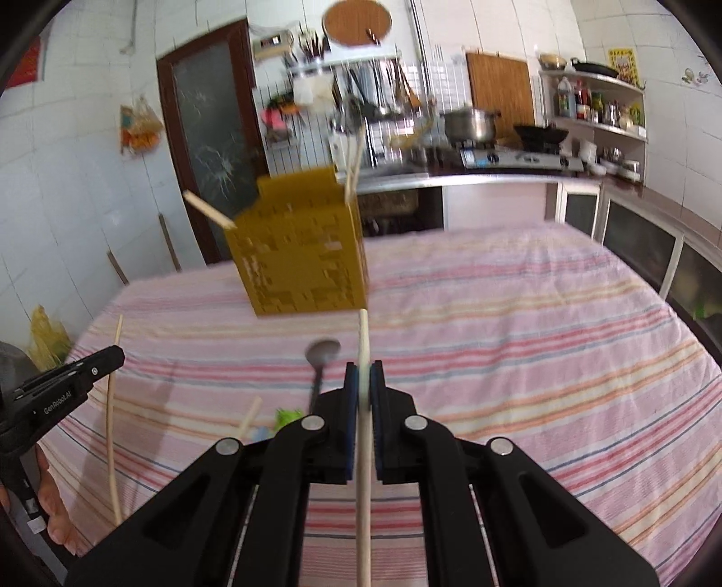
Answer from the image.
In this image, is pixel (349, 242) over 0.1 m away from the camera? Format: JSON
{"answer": true}
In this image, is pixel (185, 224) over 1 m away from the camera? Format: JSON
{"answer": true}
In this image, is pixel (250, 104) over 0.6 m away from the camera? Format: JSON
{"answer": true}
